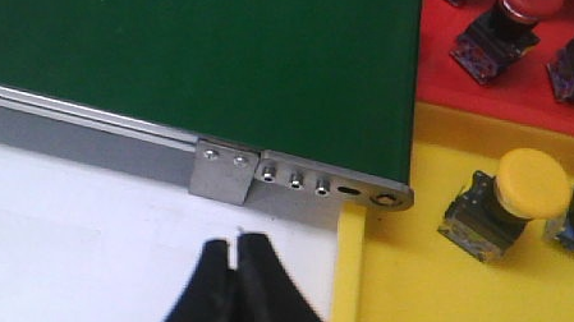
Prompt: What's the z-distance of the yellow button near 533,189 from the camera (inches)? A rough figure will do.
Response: Approx. 12 inches.

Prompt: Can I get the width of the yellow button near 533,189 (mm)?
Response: Approx. 36 millimetres.

